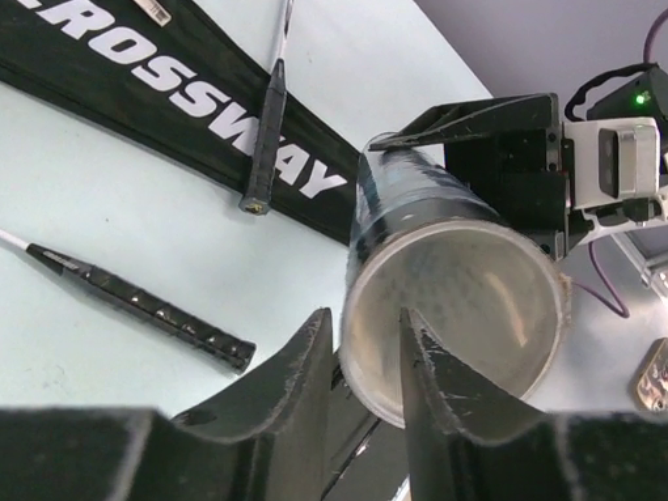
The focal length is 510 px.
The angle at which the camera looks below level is 56 degrees.
